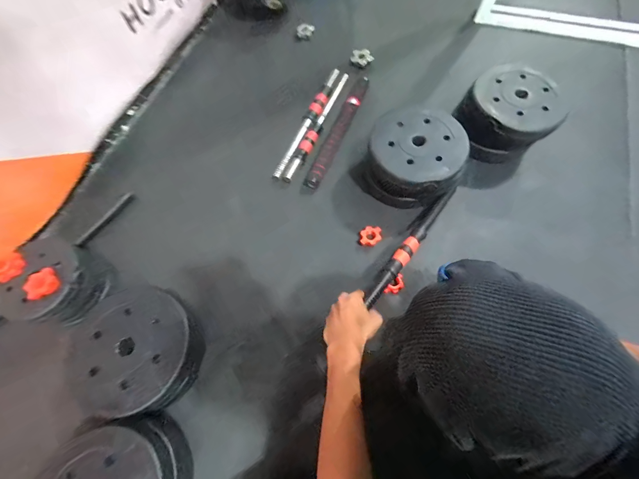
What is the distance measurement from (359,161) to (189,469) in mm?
739

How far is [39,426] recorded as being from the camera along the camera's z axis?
2.760 feet

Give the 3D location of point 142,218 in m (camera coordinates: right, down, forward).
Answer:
(-0.433, -0.052, 0.724)

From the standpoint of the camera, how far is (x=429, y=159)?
2.082 feet

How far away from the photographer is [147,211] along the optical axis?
0.732 metres

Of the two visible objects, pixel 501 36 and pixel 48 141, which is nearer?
pixel 48 141

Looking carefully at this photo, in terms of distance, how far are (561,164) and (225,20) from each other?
3.750ft

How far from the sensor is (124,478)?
0.454 metres

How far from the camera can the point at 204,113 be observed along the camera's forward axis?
87.7 cm

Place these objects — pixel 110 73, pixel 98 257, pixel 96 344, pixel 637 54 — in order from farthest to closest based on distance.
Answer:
pixel 637 54 → pixel 110 73 → pixel 98 257 → pixel 96 344

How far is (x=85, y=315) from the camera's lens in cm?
54.7

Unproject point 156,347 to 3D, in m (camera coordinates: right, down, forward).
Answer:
(-0.298, 0.197, 0.540)

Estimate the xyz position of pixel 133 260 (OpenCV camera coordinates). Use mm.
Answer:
(-431, 49, 688)

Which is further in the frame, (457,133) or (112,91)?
(112,91)

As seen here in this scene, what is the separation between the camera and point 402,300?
2.125ft

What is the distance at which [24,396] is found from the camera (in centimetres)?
81.3

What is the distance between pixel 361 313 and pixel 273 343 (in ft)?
1.000

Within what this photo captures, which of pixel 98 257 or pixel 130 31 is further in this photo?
pixel 130 31

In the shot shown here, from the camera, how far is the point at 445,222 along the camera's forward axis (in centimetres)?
71.6

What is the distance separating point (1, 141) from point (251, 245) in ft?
1.895

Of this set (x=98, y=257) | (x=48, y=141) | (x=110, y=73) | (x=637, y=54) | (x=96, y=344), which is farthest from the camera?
(x=637, y=54)

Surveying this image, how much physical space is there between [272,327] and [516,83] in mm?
827

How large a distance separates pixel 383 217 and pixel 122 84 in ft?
2.699
